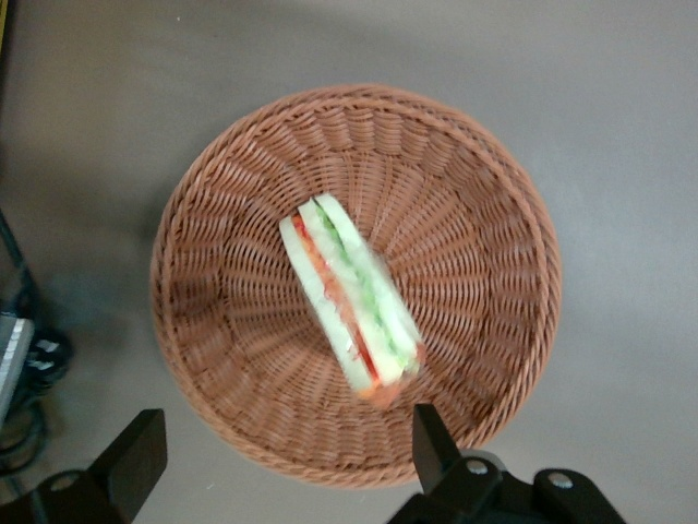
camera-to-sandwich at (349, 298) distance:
256 millimetres
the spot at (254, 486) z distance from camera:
385 millimetres
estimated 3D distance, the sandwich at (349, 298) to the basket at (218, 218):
137 millimetres
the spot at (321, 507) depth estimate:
387 millimetres
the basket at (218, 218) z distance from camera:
328 millimetres
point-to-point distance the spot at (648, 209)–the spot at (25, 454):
575 millimetres
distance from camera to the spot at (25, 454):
376 millimetres
